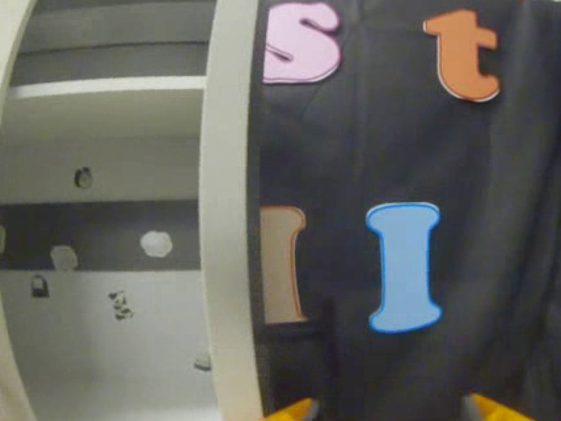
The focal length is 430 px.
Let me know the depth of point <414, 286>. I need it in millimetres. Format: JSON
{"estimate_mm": 873}
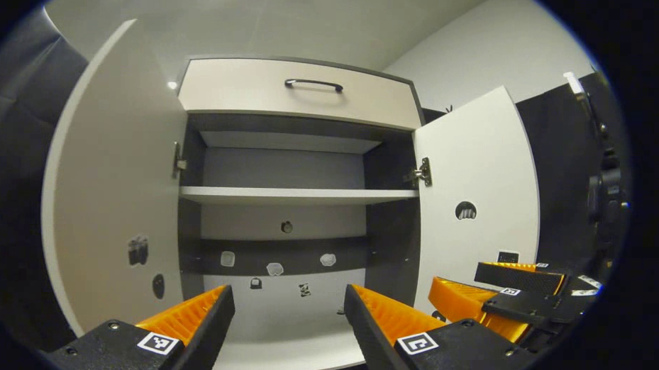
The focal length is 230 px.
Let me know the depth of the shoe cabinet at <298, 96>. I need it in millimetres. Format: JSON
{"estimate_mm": 386}
